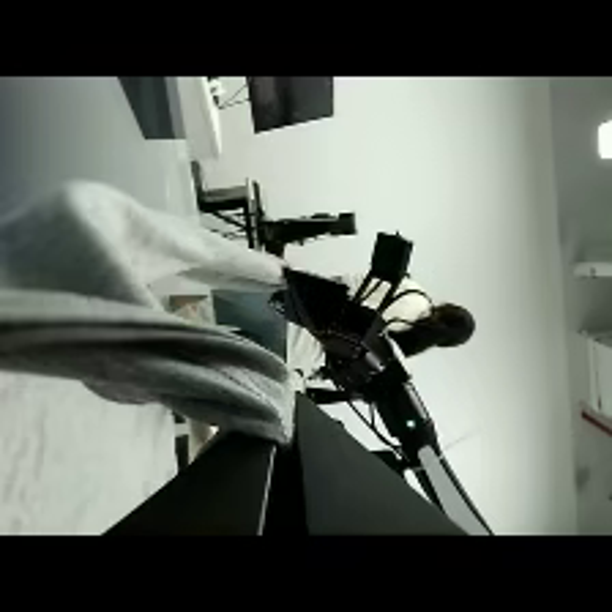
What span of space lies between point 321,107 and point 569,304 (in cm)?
322.1

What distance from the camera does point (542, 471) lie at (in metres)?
5.409

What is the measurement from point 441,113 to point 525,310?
5.386 feet

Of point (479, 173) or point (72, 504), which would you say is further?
point (479, 173)

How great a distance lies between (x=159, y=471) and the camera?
0.682 m

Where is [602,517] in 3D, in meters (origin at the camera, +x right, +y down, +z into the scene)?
(2.673, 1.701, 5.534)

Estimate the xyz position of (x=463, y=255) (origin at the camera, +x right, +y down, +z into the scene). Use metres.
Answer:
(1.321, -0.453, 4.879)

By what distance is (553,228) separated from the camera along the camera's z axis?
16.289ft

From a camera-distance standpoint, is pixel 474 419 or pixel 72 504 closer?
pixel 72 504

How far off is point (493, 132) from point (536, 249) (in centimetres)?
95.4

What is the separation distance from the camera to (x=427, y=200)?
474.3 centimetres

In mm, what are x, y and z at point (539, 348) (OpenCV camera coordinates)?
(2002, 253, 5165)

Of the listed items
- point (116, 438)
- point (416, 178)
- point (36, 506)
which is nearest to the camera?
point (36, 506)

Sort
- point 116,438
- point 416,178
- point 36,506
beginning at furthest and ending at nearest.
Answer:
1. point 416,178
2. point 116,438
3. point 36,506

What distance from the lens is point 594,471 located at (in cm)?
544.0

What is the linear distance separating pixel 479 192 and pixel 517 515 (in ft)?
8.823

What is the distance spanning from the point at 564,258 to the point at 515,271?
41.4 cm

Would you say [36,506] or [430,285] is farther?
[430,285]

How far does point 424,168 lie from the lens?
15.381 ft

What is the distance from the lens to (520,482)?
538.7cm

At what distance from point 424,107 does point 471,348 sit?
1824mm

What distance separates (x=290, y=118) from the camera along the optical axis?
2.776m

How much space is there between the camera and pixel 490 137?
473.2 centimetres
